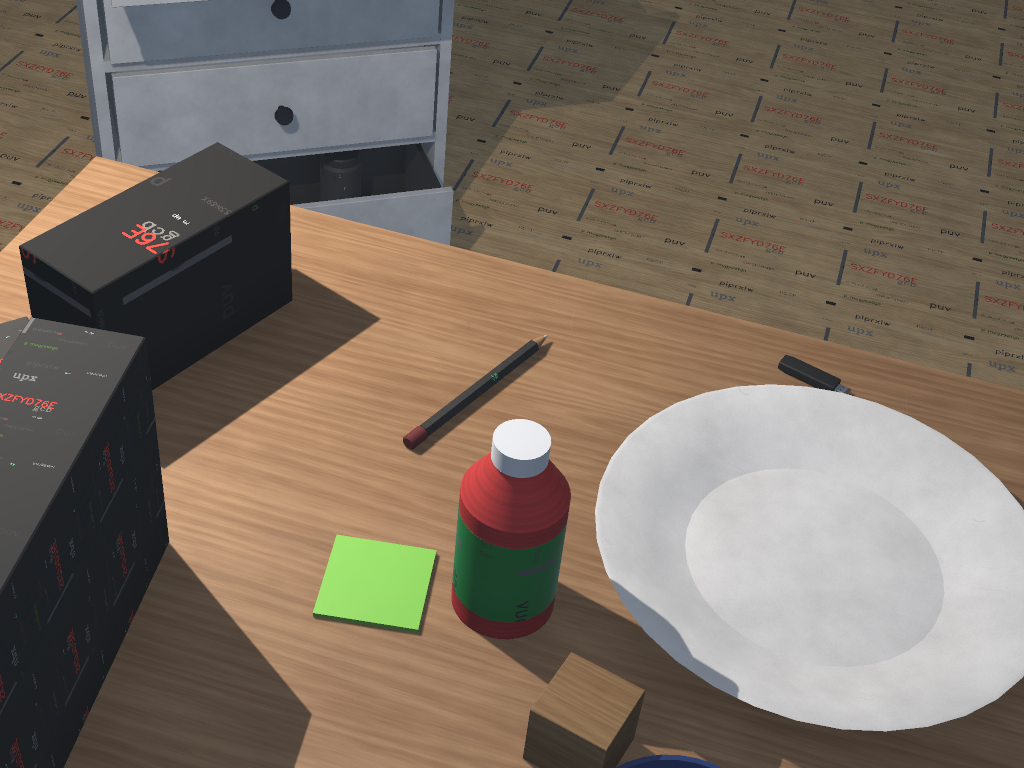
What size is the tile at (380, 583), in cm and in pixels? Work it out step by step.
True size ~ 6.0 cm
Opposite edges: (324, 575), (427, 591)
Size in pixels = sqrt((427 - 324)**2 + (591 - 575)**2) = 104 px
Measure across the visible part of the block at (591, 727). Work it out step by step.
True size ~ 5.4 cm
Opposite edges: (537, 700), (627, 746)
Size in pixels = sqrt((627 - 537)**2 + (746 - 700)**2) = 101 px
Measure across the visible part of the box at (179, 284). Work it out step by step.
True size ~ 11.7 cm
Opposite edges: (129, 189), (213, 350)
Size in pixels = sqrt((213 - 129)**2 + (350 - 189)**2) = 182 px
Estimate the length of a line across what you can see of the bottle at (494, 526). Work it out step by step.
True size ~ 5.6 cm
Opposite edges: (457, 523), (564, 534)
Size in pixels = sqrt((564 - 457)**2 + (534 - 523)**2) = 108 px
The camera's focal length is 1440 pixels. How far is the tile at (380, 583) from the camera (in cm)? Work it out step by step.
Distance from the camera = focal length * true size / size in pixels = 1440 * 6.0 / 104 = 83.1 cm
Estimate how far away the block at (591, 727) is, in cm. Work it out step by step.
Distance from the camera = focal length * true size / size in pixels = 1440 * 5.4 / 101 = 77.0 cm
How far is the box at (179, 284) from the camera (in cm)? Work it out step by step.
Distance from the camera = focal length * true size / size in pixels = 1440 * 11.7 / 182 = 92.6 cm
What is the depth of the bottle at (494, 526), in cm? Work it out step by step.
Distance from the camera = focal length * true size / size in pixels = 1440 * 5.6 / 108 = 74.7 cm
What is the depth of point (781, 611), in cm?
82.4
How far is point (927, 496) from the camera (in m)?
0.895
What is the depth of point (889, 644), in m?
0.812
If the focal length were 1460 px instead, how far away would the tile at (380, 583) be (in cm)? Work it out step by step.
Distance from the camera = focal length * true size / size in pixels = 1460 * 6.0 / 104 = 84.2 cm
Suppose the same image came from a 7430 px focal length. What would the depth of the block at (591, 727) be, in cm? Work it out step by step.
Distance from the camera = focal length * true size / size in pixels = 7430 * 5.4 / 101 = 397.2 cm
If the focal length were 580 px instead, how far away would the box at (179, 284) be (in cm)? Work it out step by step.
Distance from the camera = focal length * true size / size in pixels = 580 * 11.7 / 182 = 37.3 cm
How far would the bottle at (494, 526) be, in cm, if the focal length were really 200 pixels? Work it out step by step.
Distance from the camera = focal length * true size / size in pixels = 200 * 5.6 / 108 = 10.4 cm
